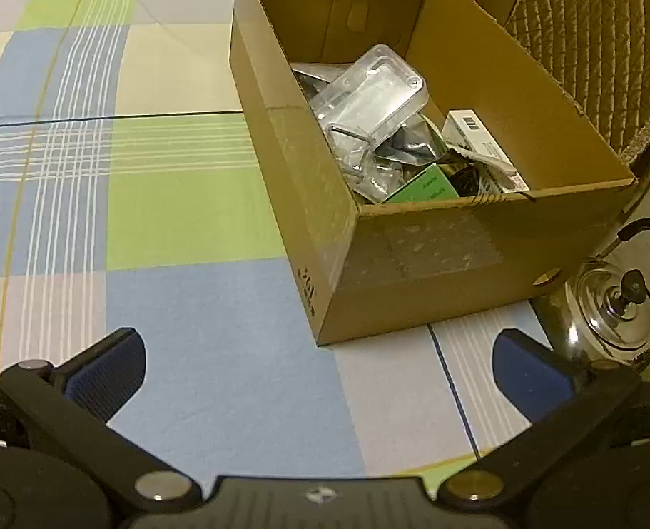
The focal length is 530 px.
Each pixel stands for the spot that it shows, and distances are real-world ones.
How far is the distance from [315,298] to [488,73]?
0.276m

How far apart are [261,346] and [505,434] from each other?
0.175 metres

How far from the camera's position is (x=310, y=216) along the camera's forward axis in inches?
12.73

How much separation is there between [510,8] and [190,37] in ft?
2.529

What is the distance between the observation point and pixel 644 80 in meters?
0.651

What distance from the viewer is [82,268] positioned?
0.352 meters

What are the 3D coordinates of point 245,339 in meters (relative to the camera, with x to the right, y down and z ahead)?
(-0.052, 0.050, 0.347)

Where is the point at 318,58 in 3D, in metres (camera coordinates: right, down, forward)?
(-0.007, -0.223, 0.550)

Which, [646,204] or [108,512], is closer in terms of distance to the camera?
[108,512]

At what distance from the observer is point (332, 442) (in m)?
0.315

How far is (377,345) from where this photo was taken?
1.183 feet

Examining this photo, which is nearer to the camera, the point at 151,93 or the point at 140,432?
the point at 140,432

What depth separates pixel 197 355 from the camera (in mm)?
333

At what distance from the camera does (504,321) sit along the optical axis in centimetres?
39.1

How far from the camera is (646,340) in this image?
61.0 centimetres

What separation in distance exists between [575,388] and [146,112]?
0.455 m

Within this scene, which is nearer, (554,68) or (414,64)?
(414,64)

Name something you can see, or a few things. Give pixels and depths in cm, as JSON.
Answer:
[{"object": "green packet", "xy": [425, 185], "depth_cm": 29.3}, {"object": "padded chair", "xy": [618, 34], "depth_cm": 69.0}, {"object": "white carton", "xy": [479, 141], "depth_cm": 45.6}, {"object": "steel kettle", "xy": [618, 313], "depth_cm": 61.7}, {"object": "open cardboard box", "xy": [475, 263], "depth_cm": 32.2}, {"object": "checked tablecloth", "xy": [11, 177], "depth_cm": 38.5}]
